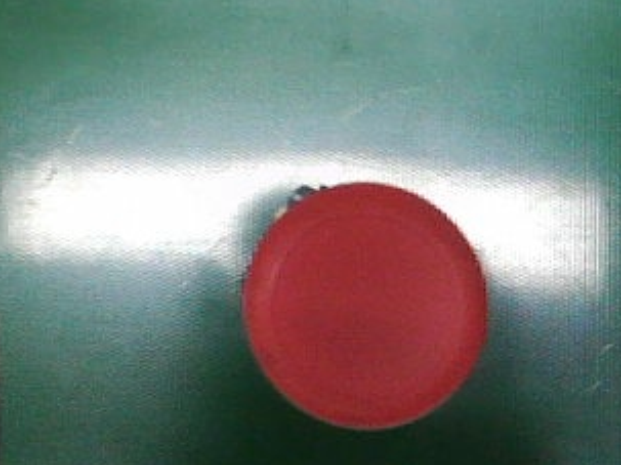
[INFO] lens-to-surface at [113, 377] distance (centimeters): 23.2
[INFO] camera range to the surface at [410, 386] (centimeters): 16.1
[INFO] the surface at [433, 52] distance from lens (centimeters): 22.9
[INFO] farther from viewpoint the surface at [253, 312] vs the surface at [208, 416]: surface at [208, 416]
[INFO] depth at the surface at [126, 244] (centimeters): 23.2
